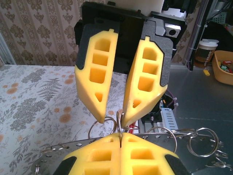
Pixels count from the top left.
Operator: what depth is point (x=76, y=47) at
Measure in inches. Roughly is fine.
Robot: It's roughly 30 in from the lens.
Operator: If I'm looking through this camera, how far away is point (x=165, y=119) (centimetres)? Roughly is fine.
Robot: Close to 50 cm.
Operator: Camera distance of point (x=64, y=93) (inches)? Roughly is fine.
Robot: 24 in from the camera.
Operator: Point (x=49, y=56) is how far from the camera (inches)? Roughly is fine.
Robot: Estimated at 32 in.
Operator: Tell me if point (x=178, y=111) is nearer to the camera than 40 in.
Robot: yes
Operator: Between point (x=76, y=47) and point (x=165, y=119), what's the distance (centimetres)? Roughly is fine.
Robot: It comes to 58 cm.
